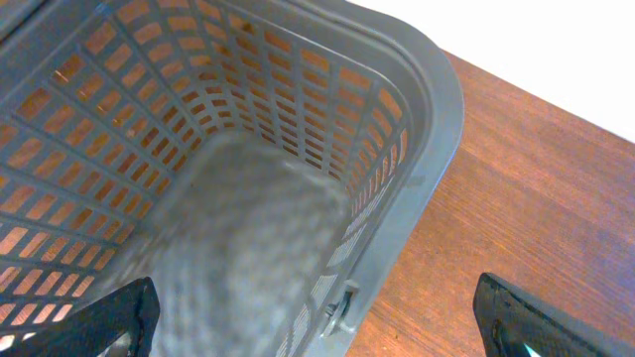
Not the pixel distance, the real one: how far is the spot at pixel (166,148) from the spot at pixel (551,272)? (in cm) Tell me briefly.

Best guess: 52.1 centimeters.

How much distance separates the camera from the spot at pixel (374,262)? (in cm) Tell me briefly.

I'd say 15.5 centimeters.

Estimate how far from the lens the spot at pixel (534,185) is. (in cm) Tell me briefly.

It's 45.8 centimeters away.

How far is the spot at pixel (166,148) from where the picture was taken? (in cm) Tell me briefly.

Somewhere near 40.2 centimeters.

